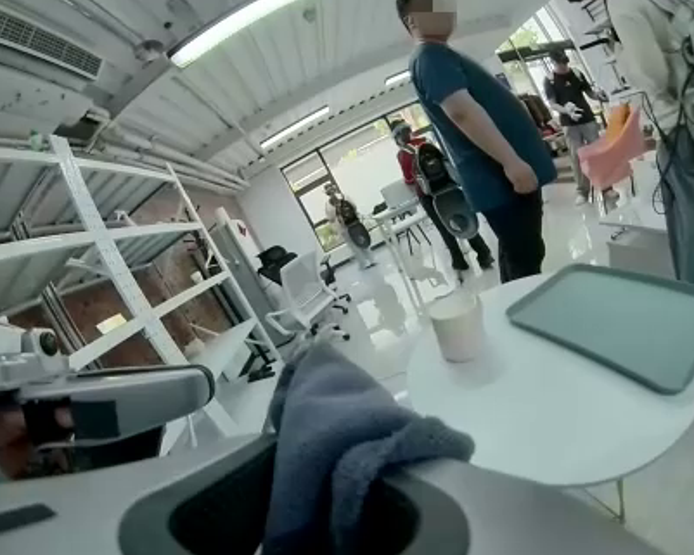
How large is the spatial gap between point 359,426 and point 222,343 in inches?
68.43

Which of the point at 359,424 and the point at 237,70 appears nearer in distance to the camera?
the point at 359,424

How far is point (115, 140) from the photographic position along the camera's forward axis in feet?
5.023

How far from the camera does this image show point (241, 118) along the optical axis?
3.065 m

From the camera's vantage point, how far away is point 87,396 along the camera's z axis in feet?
0.252

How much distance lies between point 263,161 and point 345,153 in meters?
1.452

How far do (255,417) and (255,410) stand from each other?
0.070 m

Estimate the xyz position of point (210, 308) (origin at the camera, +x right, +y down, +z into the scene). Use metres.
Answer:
(-1.366, 0.300, 2.379)

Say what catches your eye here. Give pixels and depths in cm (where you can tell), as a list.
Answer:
- dark blue-grey cloth (329, 471)
- table (580, 403)
- mug (450, 329): 41.1 cm

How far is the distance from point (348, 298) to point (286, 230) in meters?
2.009

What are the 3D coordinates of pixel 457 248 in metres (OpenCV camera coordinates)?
(1.011, -0.274, 2.383)

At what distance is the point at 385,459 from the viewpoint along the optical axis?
0.063 meters

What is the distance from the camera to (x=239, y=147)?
3593 mm

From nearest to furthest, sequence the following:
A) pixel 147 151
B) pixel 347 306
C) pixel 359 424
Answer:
pixel 359 424 < pixel 147 151 < pixel 347 306

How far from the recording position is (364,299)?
9.754 feet

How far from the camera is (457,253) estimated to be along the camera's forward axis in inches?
93.91

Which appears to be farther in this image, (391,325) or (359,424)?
(391,325)

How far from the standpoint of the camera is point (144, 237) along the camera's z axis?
4.014ft
